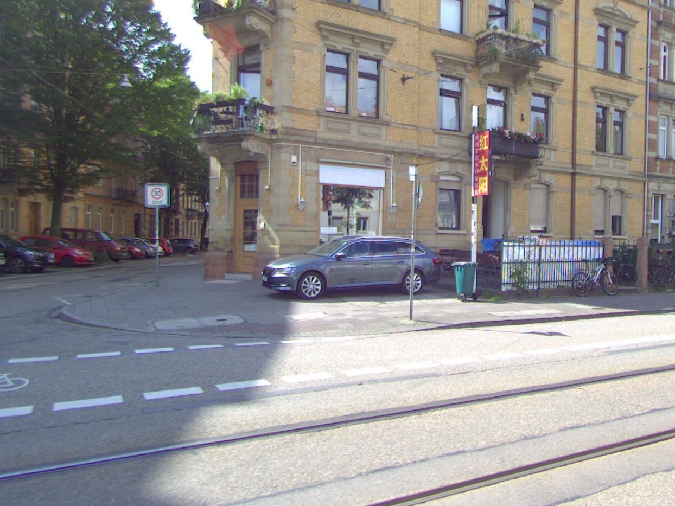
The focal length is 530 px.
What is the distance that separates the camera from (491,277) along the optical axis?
1615cm

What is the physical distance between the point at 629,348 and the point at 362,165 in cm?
1236

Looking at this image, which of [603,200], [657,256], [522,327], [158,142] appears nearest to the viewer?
[522,327]

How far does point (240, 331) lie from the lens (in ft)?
29.7

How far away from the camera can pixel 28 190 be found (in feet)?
121

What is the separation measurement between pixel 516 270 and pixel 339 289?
466 centimetres

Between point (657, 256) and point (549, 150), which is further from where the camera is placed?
point (549, 150)

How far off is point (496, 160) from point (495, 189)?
55.3 inches

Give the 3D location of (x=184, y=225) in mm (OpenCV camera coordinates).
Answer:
(-21164, -3726, 77725)

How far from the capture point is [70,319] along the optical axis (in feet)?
34.6

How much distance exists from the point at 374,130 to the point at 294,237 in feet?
15.0

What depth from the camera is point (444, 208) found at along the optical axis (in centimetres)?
2244

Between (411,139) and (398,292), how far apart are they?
7.47 m

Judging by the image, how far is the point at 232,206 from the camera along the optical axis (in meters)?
18.5

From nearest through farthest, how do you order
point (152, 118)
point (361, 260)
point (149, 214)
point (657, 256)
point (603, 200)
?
point (361, 260) < point (657, 256) < point (603, 200) < point (152, 118) < point (149, 214)

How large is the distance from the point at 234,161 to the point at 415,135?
21.1 ft

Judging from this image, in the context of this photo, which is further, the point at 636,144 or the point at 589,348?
the point at 636,144

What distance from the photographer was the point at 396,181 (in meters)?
18.8

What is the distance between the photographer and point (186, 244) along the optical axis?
176 ft

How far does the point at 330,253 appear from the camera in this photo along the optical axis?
13.2 m

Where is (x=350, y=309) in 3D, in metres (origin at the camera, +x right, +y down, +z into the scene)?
(0.28, 1.08, 10.71)

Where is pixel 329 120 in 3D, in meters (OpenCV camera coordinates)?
(-0.22, -4.21, 17.76)

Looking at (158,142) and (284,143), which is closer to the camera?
(284,143)
